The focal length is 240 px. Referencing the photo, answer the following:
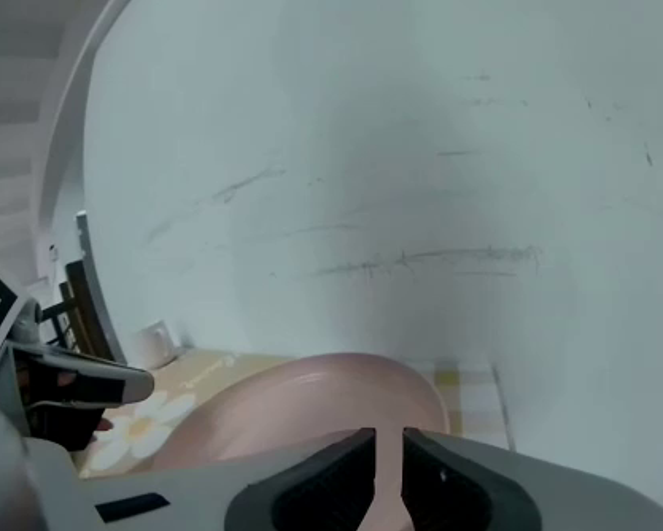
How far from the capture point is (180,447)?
0.163 m

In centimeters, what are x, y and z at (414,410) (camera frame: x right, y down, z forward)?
(6.4, 11.7, 16.3)

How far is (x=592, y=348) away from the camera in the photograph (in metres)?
0.173

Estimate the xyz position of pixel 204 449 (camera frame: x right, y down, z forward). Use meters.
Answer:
(-0.122, 0.152, 0.170)

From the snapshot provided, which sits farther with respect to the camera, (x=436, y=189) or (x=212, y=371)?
(x=212, y=371)

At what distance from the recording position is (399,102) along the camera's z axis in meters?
0.260

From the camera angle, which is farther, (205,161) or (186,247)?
(186,247)

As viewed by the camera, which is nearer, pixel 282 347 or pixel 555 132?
pixel 555 132

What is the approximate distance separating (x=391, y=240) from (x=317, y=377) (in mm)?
185

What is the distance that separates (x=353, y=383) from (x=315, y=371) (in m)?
0.055

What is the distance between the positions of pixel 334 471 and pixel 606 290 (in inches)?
13.10

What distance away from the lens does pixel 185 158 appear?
0.454 metres

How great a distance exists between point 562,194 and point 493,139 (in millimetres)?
97

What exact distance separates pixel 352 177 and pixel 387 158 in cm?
4.9

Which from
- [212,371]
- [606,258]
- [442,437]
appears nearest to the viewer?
[442,437]

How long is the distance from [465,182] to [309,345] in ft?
1.034

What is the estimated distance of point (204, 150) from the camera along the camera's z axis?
1.392ft

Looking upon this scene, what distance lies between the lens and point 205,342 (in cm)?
51.4

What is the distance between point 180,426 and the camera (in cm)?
17.4

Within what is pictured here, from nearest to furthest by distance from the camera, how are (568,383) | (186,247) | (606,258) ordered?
(606,258) → (568,383) → (186,247)

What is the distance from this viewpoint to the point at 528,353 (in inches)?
8.51

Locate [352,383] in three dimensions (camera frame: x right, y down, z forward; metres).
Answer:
(0.018, 0.123, 0.231)

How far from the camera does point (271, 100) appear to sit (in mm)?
344
